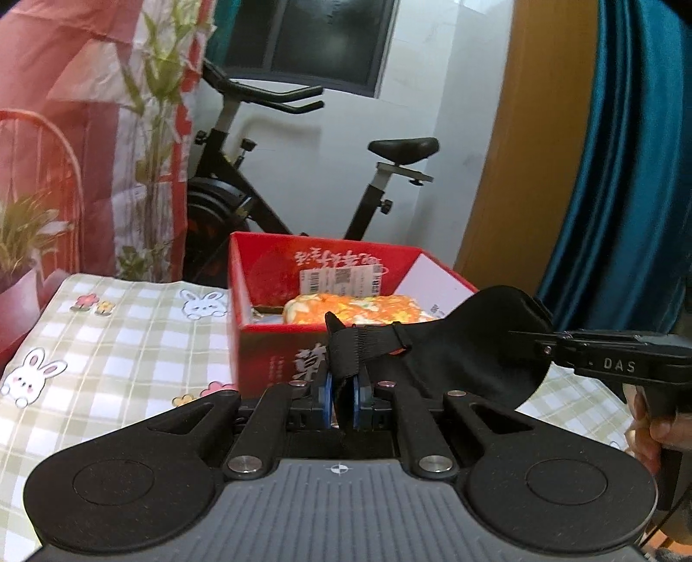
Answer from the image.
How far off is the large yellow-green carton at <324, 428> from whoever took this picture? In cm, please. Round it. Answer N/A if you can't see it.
N/A
